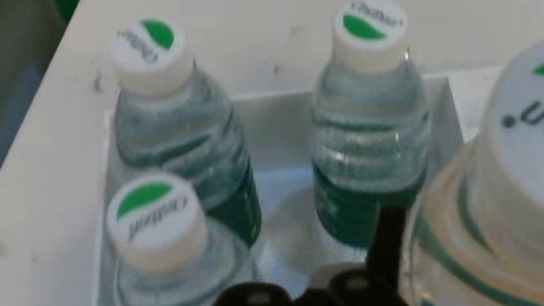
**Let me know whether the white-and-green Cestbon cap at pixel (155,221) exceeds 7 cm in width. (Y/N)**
N.

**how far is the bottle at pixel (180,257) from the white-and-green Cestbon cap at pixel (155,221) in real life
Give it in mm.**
I'd say 16 mm.

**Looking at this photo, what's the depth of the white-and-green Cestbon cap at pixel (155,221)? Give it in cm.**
Its depth is about 28.6 cm.

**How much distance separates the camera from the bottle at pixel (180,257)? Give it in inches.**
11.4 in from the camera.

